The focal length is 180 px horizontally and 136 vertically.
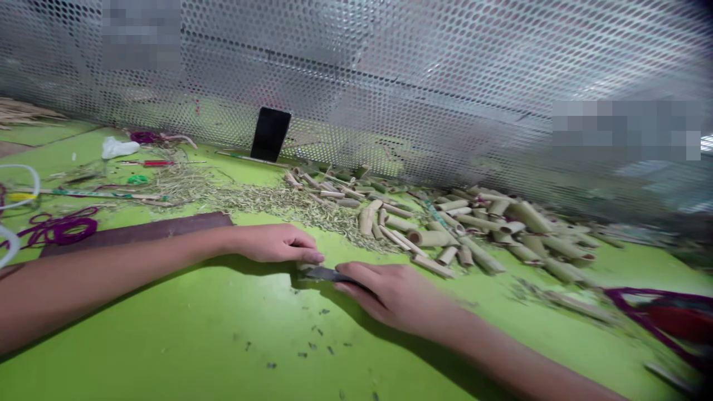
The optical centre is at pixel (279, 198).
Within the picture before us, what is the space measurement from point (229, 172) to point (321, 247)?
0.30 metres

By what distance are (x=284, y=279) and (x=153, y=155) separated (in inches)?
17.45

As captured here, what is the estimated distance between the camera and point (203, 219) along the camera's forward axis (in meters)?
0.29

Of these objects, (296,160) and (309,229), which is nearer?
(309,229)

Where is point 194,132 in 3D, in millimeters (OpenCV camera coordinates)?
(-594, -608, 1237)

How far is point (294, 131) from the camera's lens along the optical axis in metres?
1.18

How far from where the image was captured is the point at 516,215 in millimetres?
390

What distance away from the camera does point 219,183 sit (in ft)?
1.24

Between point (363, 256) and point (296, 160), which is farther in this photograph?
point (296, 160)

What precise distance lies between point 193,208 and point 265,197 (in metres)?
0.14

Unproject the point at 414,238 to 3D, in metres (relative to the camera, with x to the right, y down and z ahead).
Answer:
(0.260, 0.104, 0.341)

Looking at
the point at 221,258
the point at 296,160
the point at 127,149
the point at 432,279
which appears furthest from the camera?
the point at 296,160

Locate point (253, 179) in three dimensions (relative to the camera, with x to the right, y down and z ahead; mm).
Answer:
(-60, -58, 417)

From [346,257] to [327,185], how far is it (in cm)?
20.8

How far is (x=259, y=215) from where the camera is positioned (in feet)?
1.07

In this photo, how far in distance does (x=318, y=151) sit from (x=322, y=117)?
0.29 metres

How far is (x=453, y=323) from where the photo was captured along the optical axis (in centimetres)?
18.1

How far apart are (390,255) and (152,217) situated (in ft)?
1.32

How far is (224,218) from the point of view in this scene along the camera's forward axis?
0.30 meters

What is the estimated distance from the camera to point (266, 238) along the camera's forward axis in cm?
21.9

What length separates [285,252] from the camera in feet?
0.71

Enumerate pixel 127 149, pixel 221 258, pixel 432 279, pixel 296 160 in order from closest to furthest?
pixel 221 258
pixel 432 279
pixel 127 149
pixel 296 160

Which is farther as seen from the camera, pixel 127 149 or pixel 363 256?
pixel 127 149
